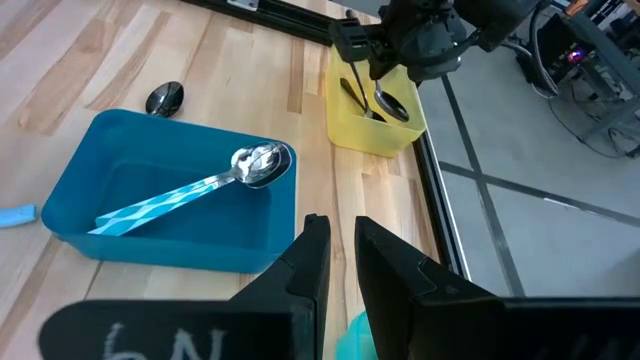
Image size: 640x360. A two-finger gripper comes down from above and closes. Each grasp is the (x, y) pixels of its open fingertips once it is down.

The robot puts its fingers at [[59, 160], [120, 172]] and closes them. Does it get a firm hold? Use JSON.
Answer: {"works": true}

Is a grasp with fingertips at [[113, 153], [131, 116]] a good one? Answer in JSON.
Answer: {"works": false, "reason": "off_balance"}

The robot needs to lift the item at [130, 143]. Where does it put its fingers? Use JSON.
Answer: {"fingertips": [[176, 183], [201, 228]]}

